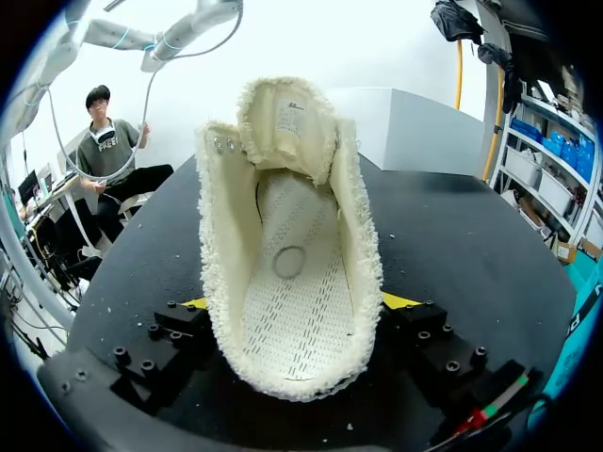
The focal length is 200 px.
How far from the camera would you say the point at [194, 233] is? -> approx. 177 mm
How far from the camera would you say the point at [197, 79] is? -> approx. 972 mm
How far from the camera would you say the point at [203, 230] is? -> approx. 85 mm
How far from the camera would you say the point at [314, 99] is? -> approx. 107 mm
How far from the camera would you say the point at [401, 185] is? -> approx. 263 mm
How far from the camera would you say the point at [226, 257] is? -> approx. 94 mm
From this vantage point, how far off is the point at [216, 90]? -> approx. 1065 mm
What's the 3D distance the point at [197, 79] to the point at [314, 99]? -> approx. 1489 mm
